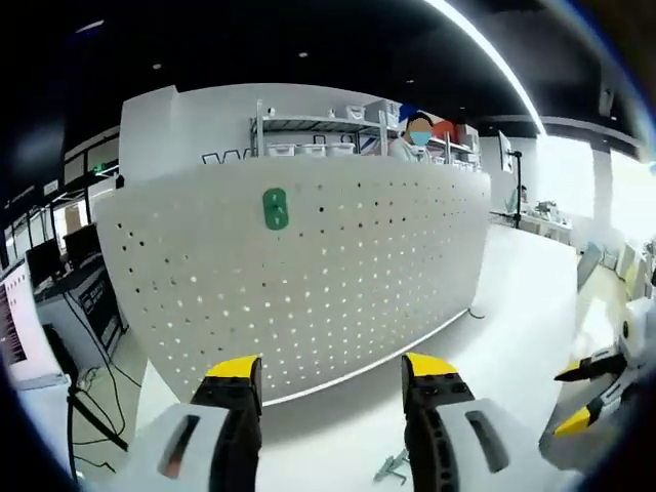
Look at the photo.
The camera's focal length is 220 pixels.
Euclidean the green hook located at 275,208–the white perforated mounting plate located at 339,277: 12.1 centimetres
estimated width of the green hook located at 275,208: 2.7 centimetres
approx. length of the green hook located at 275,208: 4.5 centimetres
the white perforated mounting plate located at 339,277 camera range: 28.0 centimetres
